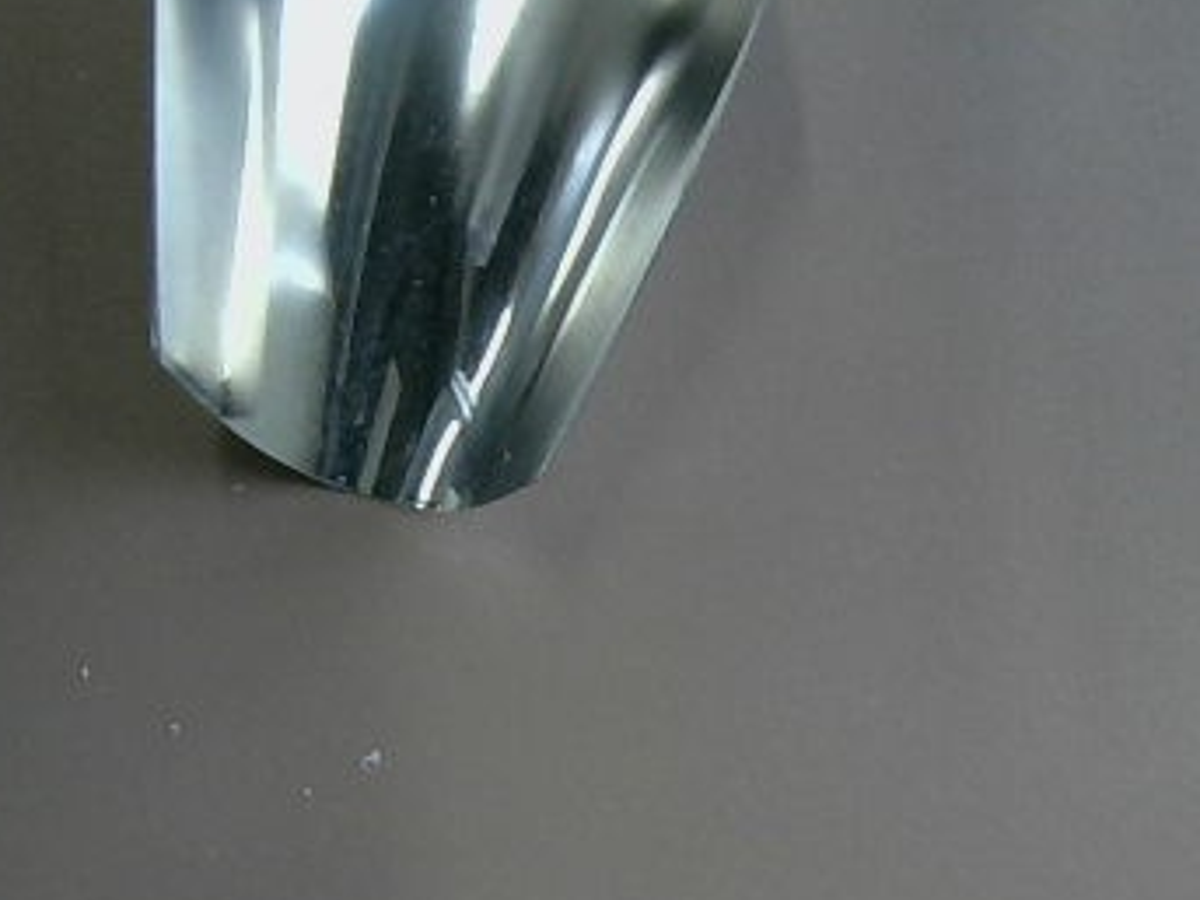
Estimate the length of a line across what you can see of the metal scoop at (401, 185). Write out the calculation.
Real span ≈ 8.8 cm
Endpoints: (152, 185), (687, 185)
Span in the image = 687 − 152 = 535 px
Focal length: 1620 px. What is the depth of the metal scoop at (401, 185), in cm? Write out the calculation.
Distance from the camera = focal length × real span ÷ span in the image = 1620 × 8.8 ÷ 535 = 26.6 cm
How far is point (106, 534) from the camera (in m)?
0.291
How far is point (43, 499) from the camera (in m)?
0.291
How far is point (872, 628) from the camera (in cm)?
29.8
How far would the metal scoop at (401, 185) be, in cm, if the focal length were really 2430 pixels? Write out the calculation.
Distance from the camera = focal length × real span ÷ span in the image = 2430 × 8.8 ÷ 535 = 40.0 cm
